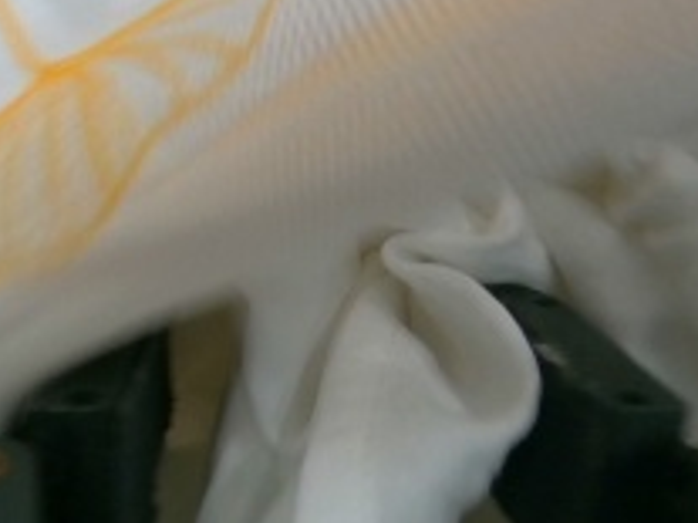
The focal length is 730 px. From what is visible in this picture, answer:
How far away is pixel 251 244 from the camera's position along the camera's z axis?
0.268ft

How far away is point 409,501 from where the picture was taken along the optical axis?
0.073 m

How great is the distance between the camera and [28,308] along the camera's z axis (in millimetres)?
76

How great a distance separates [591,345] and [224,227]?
0.042 metres

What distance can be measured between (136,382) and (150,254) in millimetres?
14

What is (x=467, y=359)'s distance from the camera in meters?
0.083

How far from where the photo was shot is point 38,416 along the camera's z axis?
0.068 metres

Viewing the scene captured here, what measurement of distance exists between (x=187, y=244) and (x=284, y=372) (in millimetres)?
20

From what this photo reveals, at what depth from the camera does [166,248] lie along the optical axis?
0.078 metres

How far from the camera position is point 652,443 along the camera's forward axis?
0.235 feet

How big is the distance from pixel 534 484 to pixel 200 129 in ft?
0.170

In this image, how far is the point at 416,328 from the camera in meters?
0.087

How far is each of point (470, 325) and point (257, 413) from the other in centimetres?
2.7

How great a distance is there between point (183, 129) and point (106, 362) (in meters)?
0.027

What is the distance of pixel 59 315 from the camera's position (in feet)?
0.255

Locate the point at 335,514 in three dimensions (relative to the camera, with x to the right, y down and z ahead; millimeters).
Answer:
(-1, 25, 71)

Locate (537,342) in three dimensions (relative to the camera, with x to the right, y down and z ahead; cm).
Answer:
(2.0, 0.9, 8.2)

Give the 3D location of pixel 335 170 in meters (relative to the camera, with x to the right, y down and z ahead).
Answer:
(-0.002, -0.010, 0.079)
